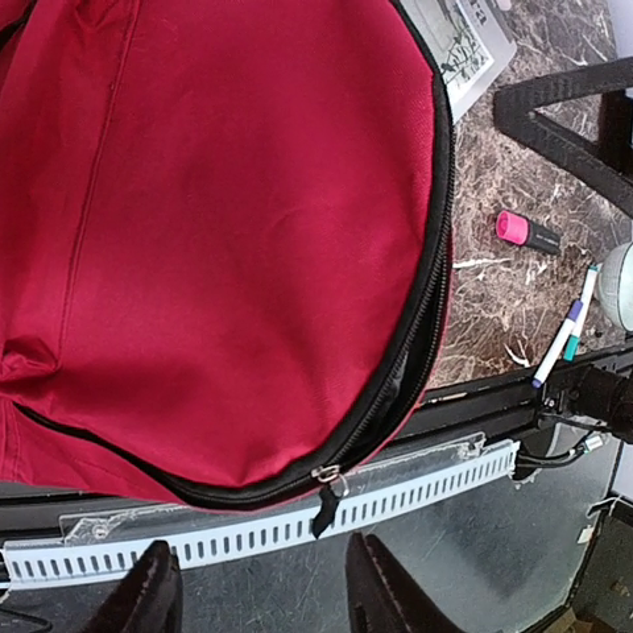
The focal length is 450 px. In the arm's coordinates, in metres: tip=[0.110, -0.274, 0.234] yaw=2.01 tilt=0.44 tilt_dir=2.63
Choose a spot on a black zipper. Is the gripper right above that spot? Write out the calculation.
Black zipper: at (425, 303)
Going straight down, the gripper lands at: (168, 391)
Offset right in the image: about 0.086 m
Offset up in the image: about 0.046 m
Image right, in the arm's axes = (cos(yaw), sin(yaw)) = (cos(2.01), sin(2.01)) = (-0.425, 0.905)
Image up, in the arm's axes = (-sin(yaw), cos(yaw)) = (-0.905, -0.425)
Move = offset right * image right + offset up * image up = 0.086 * (-0.425, 0.905) + 0.046 * (-0.905, -0.425) = (-0.078, 0.058) m
Goal = tip + move = (0.110, -0.274) + (-0.078, 0.058) = (0.032, -0.216) m
Length of the move = sqrt((-0.078)^2 + 0.058^2) = 0.097 m
Lined up (within 0.02 m)? 0.097 >= 0.02, so no
